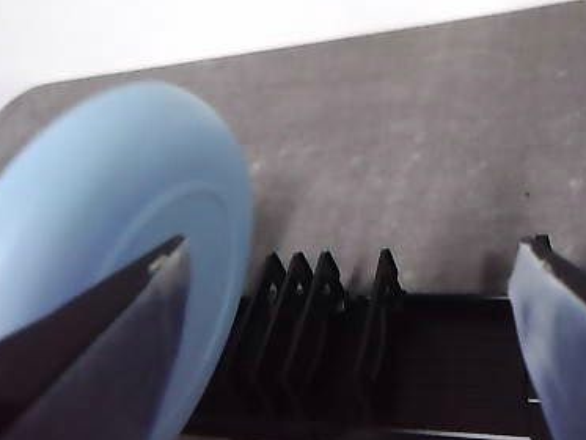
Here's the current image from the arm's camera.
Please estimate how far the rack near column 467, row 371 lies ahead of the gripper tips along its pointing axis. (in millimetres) 281 millimetres.
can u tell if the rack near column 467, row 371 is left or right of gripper Right.
